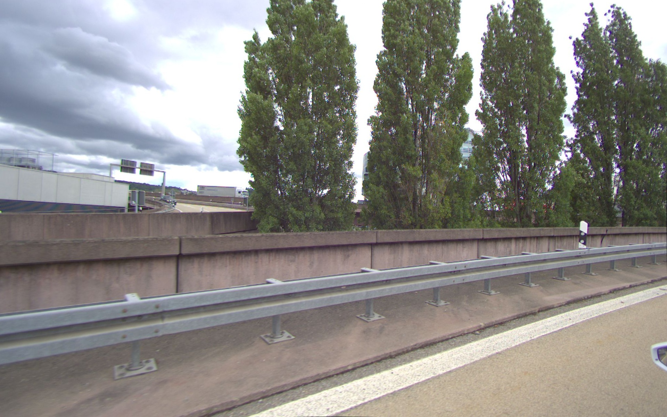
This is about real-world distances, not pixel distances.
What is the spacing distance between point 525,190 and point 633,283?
54.6 ft

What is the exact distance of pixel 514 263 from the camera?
5895mm

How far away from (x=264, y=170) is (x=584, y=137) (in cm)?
2603

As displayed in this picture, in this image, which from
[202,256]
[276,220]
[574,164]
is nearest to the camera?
[202,256]

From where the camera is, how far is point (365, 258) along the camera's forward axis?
5663 mm

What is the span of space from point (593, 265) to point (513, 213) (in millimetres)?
16861

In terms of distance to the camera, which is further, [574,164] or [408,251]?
[574,164]

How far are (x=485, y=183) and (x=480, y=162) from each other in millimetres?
1446

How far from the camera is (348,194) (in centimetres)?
1757

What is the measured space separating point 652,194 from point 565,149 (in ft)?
21.9

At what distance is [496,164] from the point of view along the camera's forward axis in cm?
2404

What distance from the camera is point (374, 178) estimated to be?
21178mm

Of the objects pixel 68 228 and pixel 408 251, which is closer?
pixel 408 251

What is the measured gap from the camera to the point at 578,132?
27282 millimetres

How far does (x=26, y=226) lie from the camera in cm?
812

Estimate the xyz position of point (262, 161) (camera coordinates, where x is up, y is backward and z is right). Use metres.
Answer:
(2.14, -15.37, -3.32)

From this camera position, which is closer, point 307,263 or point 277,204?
point 307,263

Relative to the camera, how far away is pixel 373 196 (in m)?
20.6

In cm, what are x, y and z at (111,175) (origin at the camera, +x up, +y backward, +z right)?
(666, -6705, -4404)

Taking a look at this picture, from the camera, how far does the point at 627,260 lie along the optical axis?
31.3 ft

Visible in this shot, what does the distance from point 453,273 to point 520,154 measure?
70.2 ft

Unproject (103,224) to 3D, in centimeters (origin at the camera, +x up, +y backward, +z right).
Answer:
(-38, -984, -669)

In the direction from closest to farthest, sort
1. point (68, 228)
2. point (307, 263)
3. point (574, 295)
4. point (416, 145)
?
point (307, 263) → point (574, 295) → point (68, 228) → point (416, 145)
